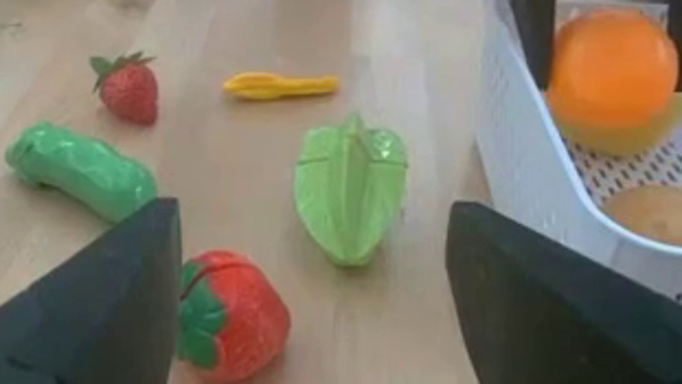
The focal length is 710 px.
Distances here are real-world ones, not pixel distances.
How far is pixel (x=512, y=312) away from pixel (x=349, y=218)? 211 mm.
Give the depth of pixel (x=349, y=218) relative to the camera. 304 mm.
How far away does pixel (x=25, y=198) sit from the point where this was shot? 332 mm.
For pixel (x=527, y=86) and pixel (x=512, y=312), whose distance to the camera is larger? Pixel (x=527, y=86).
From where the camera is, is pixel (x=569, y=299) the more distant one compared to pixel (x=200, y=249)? No.
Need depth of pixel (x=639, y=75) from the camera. 312 mm.
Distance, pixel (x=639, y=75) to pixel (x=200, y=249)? 200 mm.
